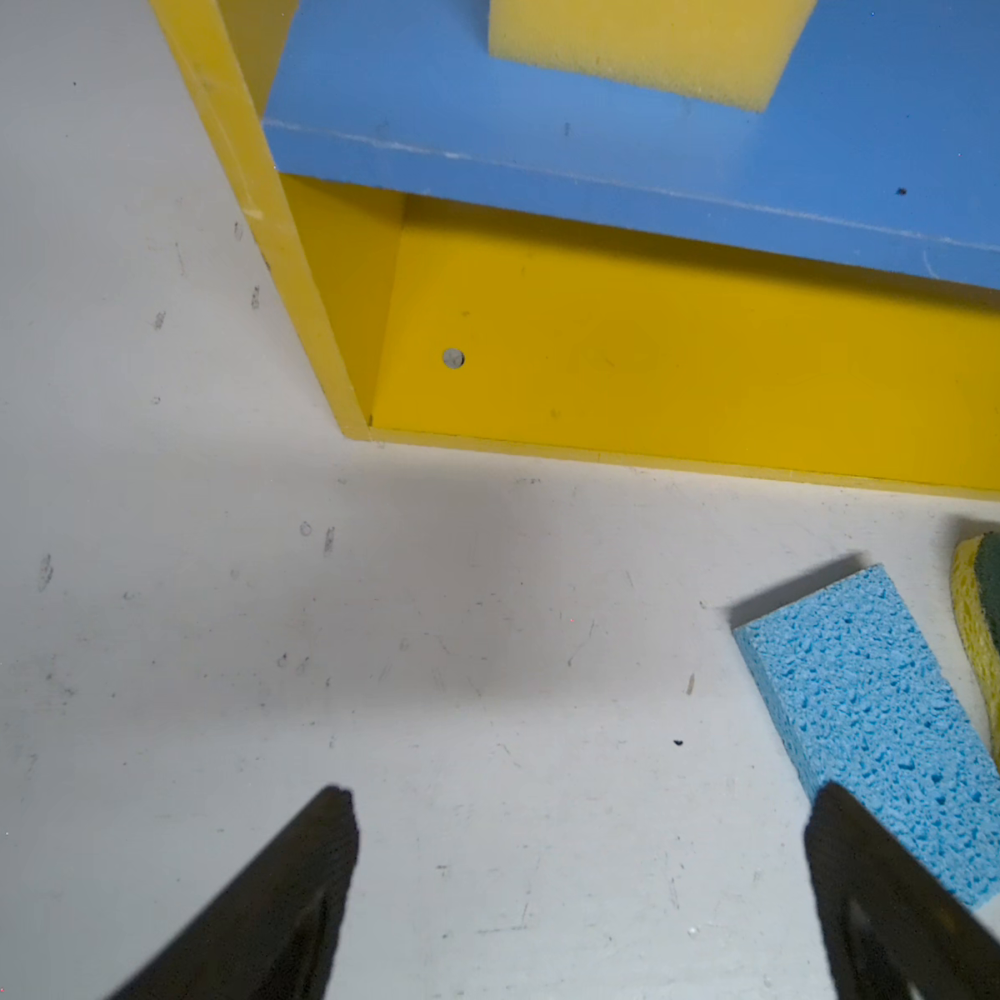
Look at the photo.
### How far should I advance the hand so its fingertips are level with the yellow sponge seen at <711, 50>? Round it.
Looks like 0.10 m.

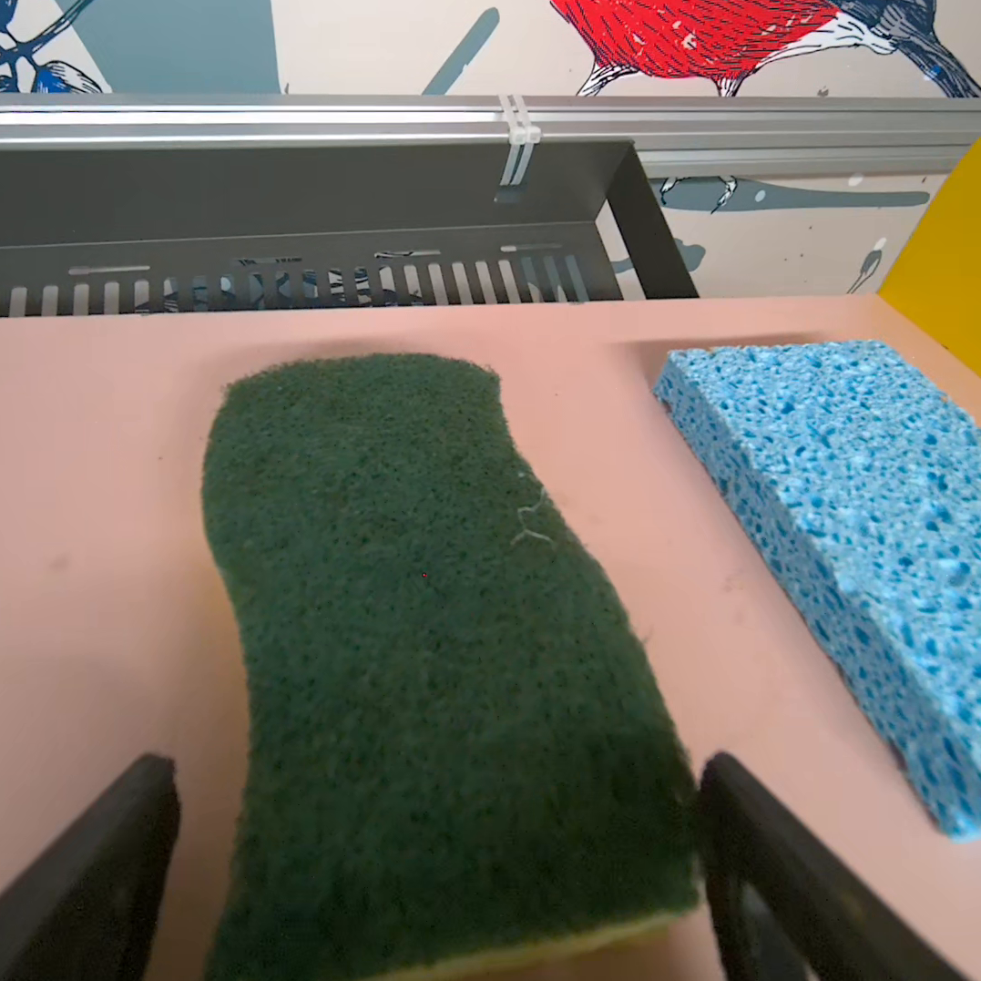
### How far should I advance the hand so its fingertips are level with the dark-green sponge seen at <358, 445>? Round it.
Looks like 0.06 m.

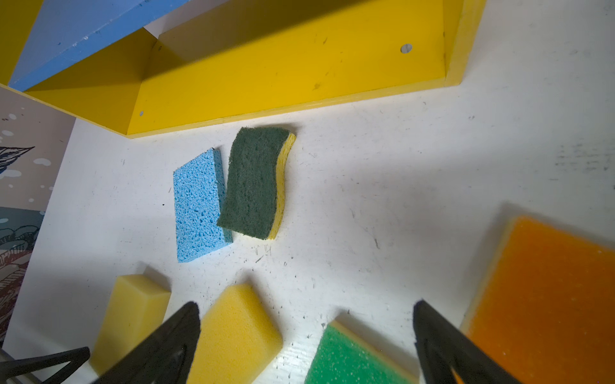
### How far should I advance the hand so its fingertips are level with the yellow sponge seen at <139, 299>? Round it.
Looks like 0.11 m.

